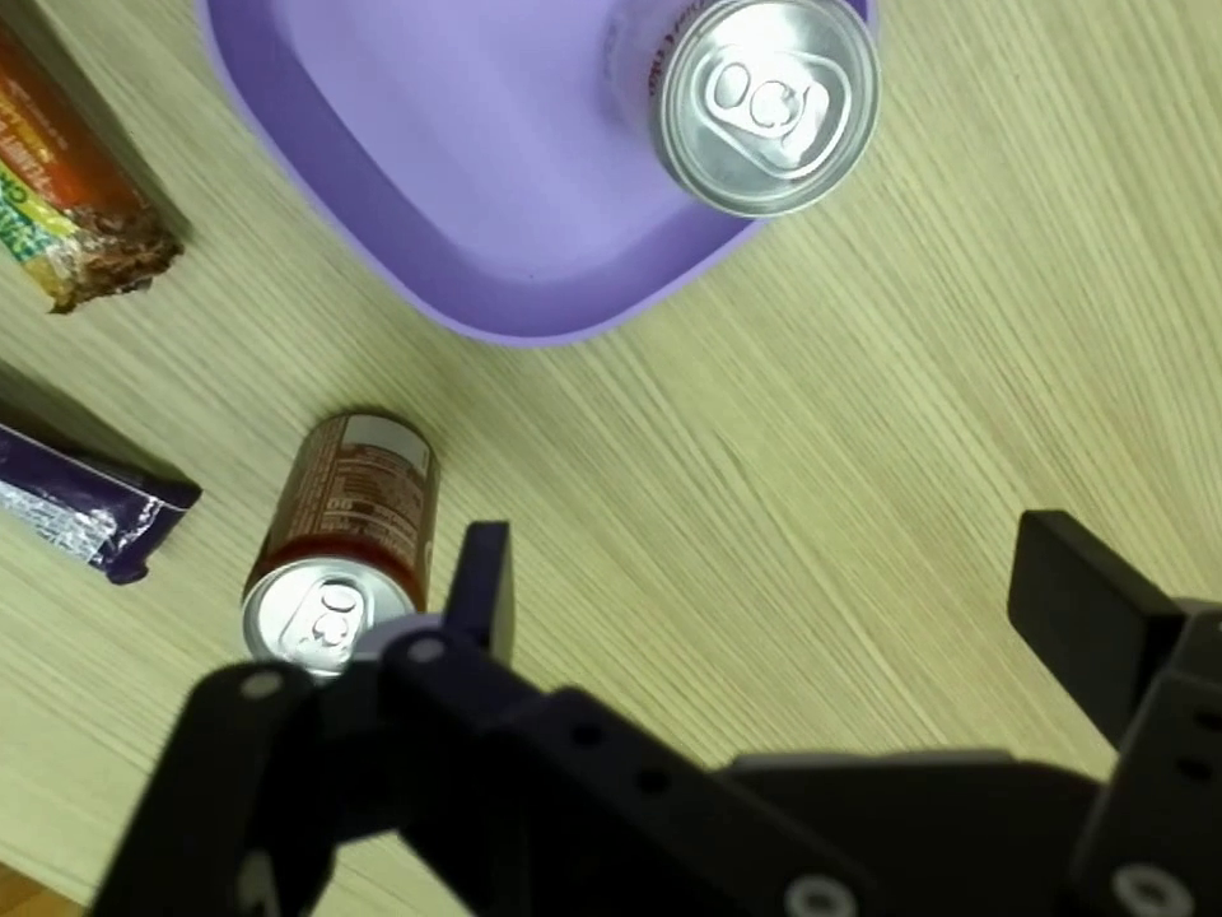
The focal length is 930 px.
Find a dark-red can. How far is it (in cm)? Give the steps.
Pixel: (358, 502)
Opposite edges: (274, 515), (430, 578)
Size in pixels = sqrt((430 - 274)^2 + (578 - 515)^2) = 168 px
True size ≈ 5.6 cm
Distance = focal length * true size / size in pixels = 930 * 5.6 / 168 = 31.0 cm
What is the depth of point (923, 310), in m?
0.371
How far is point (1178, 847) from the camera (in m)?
0.076
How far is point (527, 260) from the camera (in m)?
0.347
